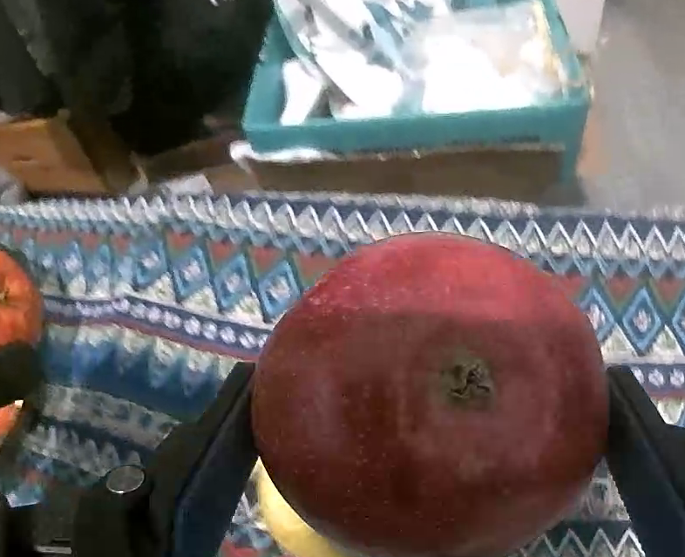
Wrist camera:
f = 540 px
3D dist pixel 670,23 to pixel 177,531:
152 centimeters
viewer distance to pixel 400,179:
55 centimeters
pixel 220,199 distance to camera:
42 centimeters
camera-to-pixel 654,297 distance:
32 centimeters
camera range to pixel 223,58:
66 centimeters
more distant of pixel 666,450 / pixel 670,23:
pixel 670,23
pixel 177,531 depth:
7 centimeters
